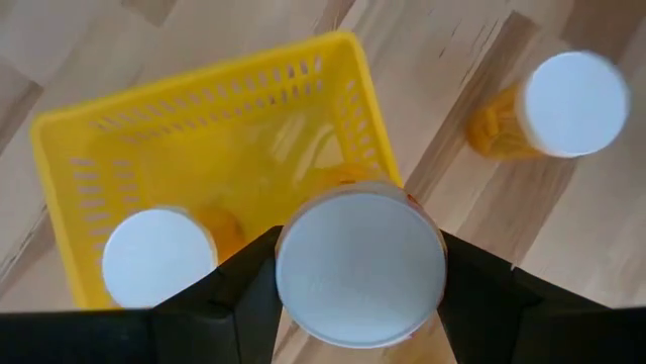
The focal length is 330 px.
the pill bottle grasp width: 2 in
